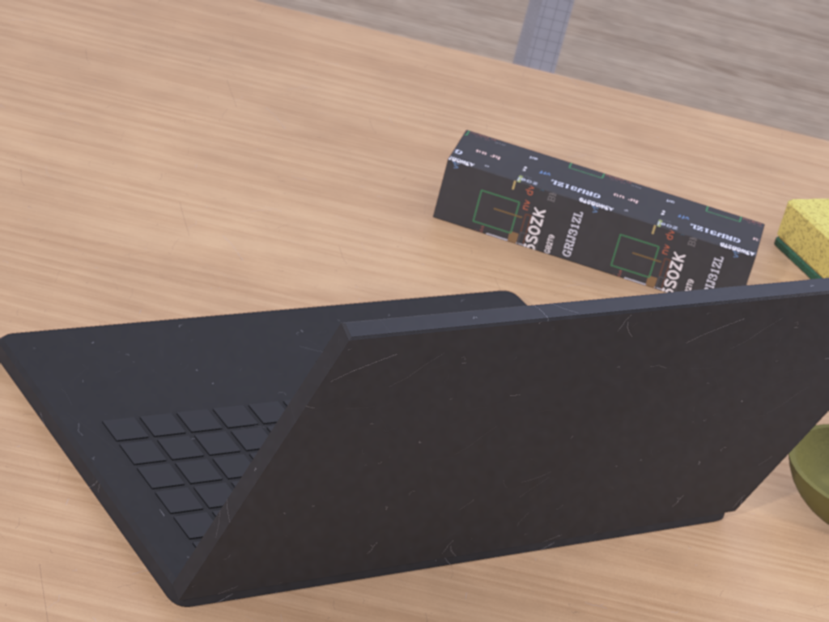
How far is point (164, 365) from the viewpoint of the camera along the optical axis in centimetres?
113.0

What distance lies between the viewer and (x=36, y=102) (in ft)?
4.522

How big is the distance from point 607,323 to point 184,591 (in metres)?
0.210

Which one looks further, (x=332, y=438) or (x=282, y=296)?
(x=282, y=296)

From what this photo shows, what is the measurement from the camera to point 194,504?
3.386ft

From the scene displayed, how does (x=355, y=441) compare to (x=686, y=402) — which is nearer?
(x=355, y=441)

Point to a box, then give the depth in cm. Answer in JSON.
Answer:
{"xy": [594, 218], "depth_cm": 134.0}

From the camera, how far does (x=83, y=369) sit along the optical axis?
3.643 feet

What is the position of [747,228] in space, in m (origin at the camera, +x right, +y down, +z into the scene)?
(0.191, -0.047, 1.356)

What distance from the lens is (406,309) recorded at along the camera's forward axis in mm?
1235

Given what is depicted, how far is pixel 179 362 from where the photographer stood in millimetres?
1136

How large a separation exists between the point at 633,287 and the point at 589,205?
0.176 feet

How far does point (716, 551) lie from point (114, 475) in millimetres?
290

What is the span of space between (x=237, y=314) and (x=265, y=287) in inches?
2.32

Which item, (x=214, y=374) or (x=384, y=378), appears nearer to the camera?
(x=384, y=378)

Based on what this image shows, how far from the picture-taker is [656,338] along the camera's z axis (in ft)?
3.107

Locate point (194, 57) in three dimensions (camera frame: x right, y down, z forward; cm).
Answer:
(-13.9, -16.0, 148.8)

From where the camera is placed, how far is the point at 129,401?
1.095 m
